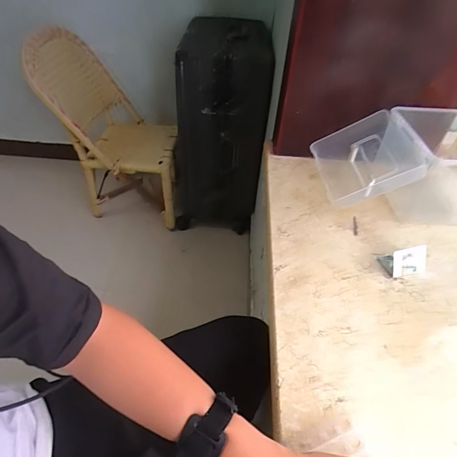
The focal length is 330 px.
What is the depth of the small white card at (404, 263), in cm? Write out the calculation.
Endpoints: (377, 260), (426, 248)
Physical size ≈ 8.2 cm
Size in pixels = √((426 - 377)² + (260 - 248)²) = 50 px
Depth = focal length · physical size / size in pixels = 330 · 8.2 / 50 = 54.1 cm
